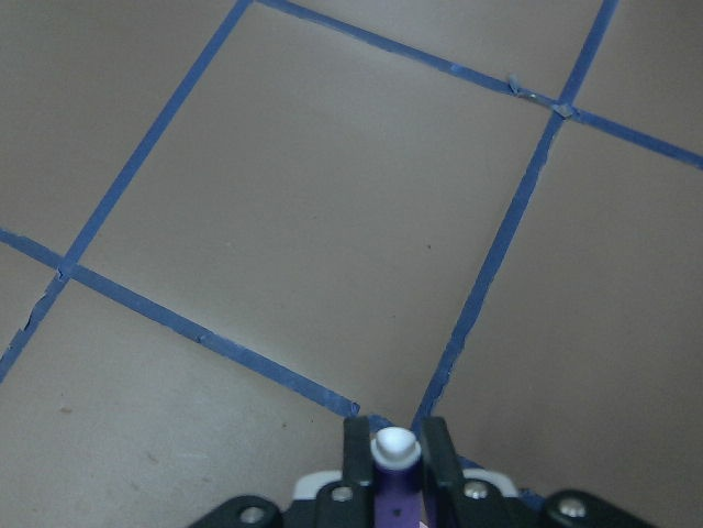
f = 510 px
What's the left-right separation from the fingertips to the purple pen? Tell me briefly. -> Close to 2 millimetres to the left.
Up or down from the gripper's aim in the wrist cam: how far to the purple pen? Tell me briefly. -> A correction of 12 millimetres up.
